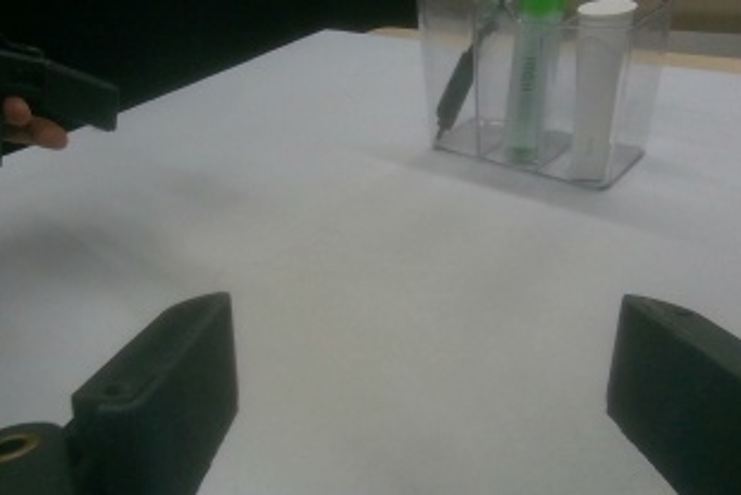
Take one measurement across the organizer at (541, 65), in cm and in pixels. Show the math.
Real span: about 13.1 cm
Opposite edges: (429, 94), (656, 94)
Span in pixels = 656 - 429 = 227 px
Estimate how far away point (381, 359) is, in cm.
22.0
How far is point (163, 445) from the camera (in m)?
0.070
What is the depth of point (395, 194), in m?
0.323
